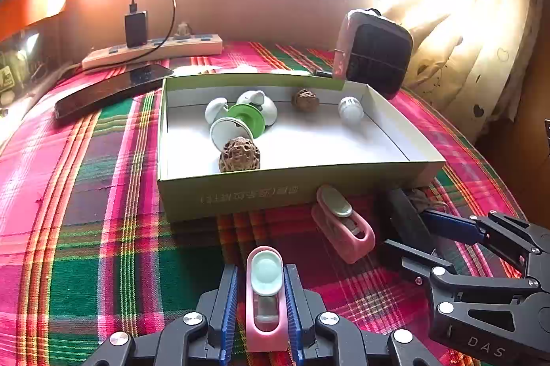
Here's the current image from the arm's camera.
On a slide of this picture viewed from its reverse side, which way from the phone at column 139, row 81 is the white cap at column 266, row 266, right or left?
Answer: Left
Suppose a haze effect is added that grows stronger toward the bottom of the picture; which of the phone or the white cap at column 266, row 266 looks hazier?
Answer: The white cap
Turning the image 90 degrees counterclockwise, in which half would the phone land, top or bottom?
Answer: Bottom
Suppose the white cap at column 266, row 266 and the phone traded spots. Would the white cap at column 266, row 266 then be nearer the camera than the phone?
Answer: No
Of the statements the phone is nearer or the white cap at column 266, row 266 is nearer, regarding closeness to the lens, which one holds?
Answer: The white cap is nearer
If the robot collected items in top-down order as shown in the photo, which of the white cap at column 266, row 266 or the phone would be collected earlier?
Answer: The phone
